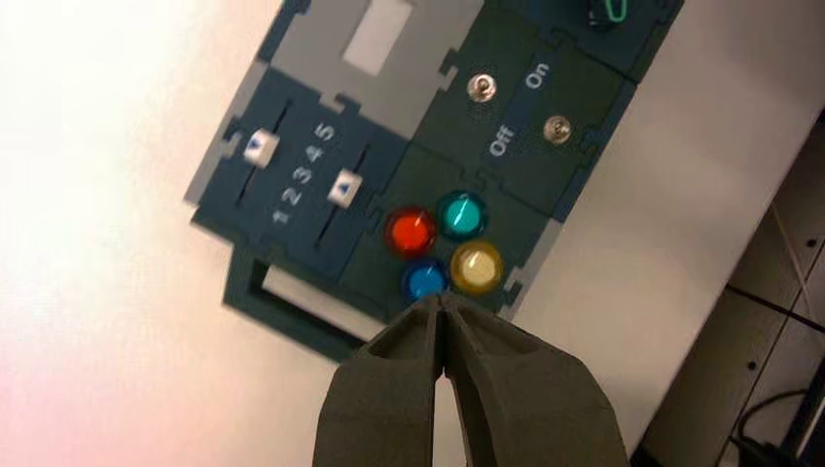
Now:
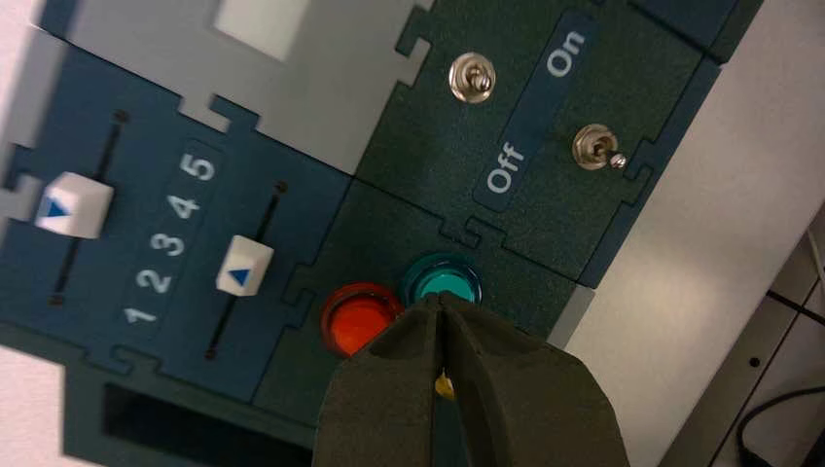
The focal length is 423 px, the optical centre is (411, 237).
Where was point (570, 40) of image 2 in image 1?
[540, 68]
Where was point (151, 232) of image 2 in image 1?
[294, 167]
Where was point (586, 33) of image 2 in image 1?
[549, 64]
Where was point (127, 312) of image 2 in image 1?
[274, 215]
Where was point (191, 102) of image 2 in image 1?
[325, 97]
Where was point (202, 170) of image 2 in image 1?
[326, 134]
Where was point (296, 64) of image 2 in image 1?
[383, 78]
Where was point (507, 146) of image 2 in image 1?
[502, 127]
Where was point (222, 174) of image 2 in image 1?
[336, 137]
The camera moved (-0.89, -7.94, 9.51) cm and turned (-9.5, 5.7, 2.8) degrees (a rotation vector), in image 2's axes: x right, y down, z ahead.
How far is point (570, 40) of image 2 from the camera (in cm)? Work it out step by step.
Match in image 1: (540, 68)
Lens distortion: small
Without the rotation = (540, 68) rotated by (9.5, -5.7, -2.8) degrees = (494, -20)
Disparity in x = 494 - 570 = -76 px
Pixels from centre = 494 - 411 = 83 px
Depth = (focal length · move right - pixels from centre · move ahead) / disparity = (423 · (-0.89) - 83 · 9.51) / (-76) = (-376.47 - 789.33) / (-76) = -1165.8 / (-76) = 15.3 cm
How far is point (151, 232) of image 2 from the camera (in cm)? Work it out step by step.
Match in image 1: (294, 167)
Lens distortion: small
Without the rotation = (294, 167) rotated by (9.5, -5.7, -2.8) degrees = (236, 96)
Disparity in y = 96 - 232 = -136 px
Pixels from centre = 96 - 237 = -141 px
Depth = (focal length · move down - pixels from centre · move ahead) / disparity = (423 · (-7.94) - (-141) · 9.51) / (-136) = (-3358.62 - (-1340.91)) / (-136) = -2017.71 / (-136) = 14.8 cm
